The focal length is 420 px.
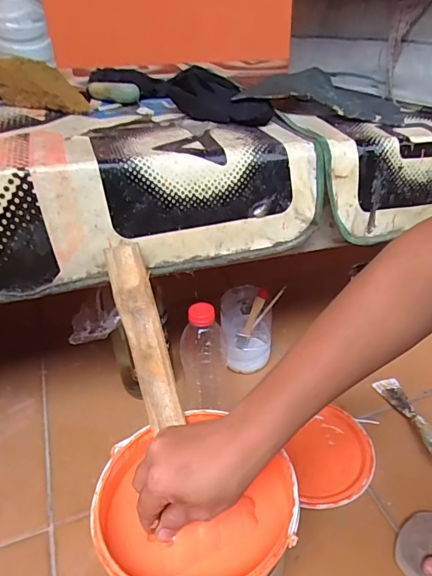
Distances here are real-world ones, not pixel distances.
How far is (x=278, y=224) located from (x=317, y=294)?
12.54 inches

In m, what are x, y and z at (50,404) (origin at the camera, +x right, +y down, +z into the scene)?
(-0.265, 0.190, 0.691)

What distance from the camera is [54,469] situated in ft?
1.950

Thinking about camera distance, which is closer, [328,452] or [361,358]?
[361,358]

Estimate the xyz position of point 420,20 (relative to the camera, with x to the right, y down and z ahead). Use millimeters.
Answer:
(278, -359, 588)

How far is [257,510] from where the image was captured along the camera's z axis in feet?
1.258

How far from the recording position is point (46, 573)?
483mm

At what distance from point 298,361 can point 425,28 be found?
542 millimetres

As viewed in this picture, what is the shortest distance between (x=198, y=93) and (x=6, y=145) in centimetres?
23.8

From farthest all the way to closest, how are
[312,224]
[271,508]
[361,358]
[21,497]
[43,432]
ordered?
[43,432]
[21,497]
[312,224]
[271,508]
[361,358]

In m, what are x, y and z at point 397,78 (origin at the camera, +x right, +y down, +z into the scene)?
(0.267, -0.305, 0.633)

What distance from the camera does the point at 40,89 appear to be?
0.579 metres

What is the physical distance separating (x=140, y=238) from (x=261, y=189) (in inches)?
5.51

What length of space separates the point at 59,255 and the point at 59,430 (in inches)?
12.85

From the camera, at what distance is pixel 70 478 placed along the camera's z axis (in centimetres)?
58.2

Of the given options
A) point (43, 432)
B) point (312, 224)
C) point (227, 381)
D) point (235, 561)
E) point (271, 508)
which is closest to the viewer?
point (235, 561)

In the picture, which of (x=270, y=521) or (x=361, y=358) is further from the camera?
(x=270, y=521)

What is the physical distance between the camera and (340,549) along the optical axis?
0.477m

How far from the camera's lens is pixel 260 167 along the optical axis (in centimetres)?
46.8

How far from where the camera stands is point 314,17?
686mm

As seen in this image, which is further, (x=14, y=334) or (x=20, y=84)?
(x=14, y=334)

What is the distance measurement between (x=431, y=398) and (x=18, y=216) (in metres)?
0.646

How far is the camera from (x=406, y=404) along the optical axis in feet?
2.134
